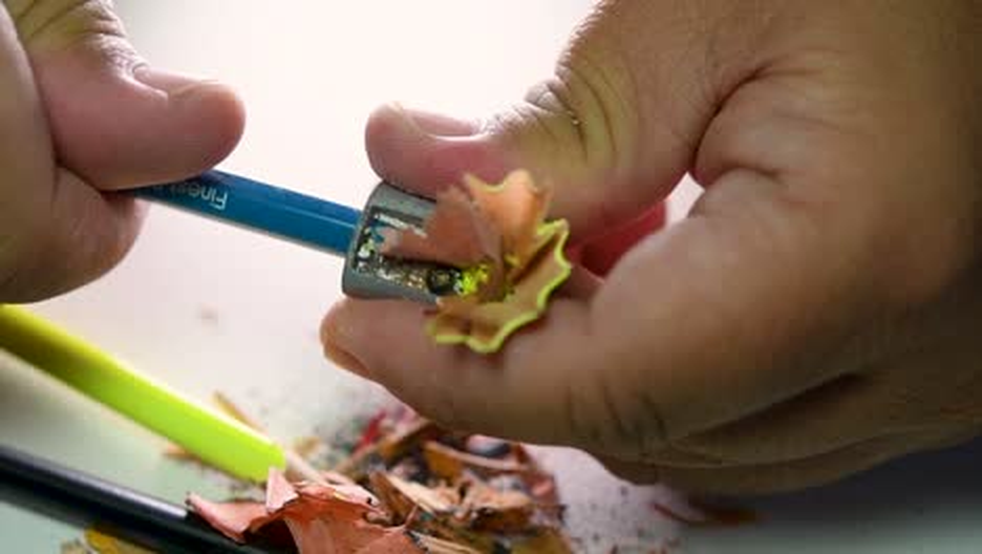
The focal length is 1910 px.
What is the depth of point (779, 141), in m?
0.29
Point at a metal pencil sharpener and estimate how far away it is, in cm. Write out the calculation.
Position in the image: (389, 267)
Opposite edges: (370, 196), (414, 301)
Apparent size = √((414 − 370)² + (301 − 196)²) = 114 px
Actual size ≈ 1.8 cm
Depth = focal length × actual size ÷ apparent size = 1910 × 1.8 ÷ 114 = 30.2 cm
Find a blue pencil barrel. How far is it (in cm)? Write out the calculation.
Position in the image: (261, 208)
Opposite edges: (137, 189), (353, 229)
Apparent size = √((353 − 137)² + (229 − 189)²) = 220 px
Actual size ≈ 3.8 cm
Depth = focal length × actual size ÷ apparent size = 1910 × 3.8 ÷ 220 = 33.0 cm
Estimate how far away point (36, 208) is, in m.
0.32
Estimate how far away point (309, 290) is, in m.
0.40
